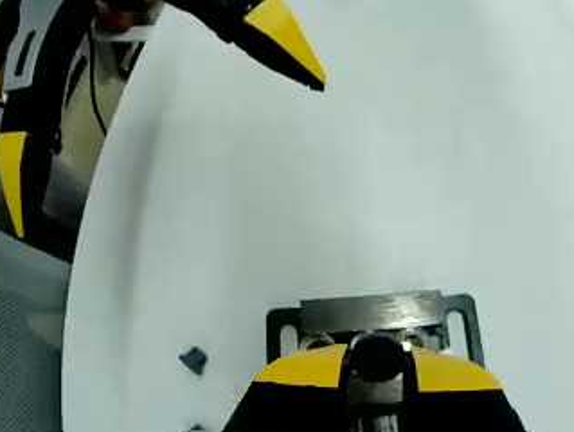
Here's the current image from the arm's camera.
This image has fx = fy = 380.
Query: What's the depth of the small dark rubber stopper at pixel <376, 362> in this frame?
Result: 11.5 cm
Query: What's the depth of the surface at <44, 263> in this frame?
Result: 29.2 cm
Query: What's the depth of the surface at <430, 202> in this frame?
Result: 26.9 cm
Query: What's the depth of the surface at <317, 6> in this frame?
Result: 39.5 cm
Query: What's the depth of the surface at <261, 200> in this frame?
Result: 29.7 cm
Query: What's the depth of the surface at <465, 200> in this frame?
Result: 26.4 cm
